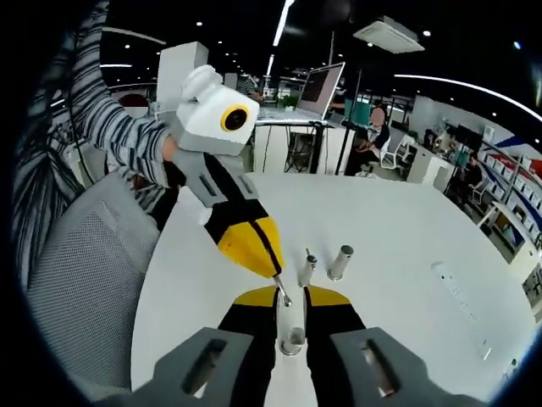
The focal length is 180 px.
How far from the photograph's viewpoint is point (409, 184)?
69.3cm

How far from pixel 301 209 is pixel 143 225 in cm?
35.3

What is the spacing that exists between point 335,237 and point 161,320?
34.9cm

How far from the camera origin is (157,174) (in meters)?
0.172

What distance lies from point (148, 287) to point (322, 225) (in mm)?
360

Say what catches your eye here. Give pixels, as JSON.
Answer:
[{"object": "cotter pin", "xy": [281, 289]}]

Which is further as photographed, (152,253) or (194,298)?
(152,253)

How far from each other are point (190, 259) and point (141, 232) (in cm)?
11.7

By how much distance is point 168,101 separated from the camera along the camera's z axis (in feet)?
8.831

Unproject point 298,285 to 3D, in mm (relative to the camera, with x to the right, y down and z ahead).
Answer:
(25, 120, 257)

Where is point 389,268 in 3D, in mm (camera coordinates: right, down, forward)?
(211, 119, 290)

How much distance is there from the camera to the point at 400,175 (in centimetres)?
310.9

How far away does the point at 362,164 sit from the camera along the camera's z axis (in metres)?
2.193

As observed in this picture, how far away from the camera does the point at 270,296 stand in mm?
95

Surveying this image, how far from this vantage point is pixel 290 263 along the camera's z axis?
0.292 m

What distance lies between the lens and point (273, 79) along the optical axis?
3.779 meters

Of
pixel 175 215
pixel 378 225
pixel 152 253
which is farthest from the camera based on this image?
pixel 378 225

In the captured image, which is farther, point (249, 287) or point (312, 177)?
point (312, 177)
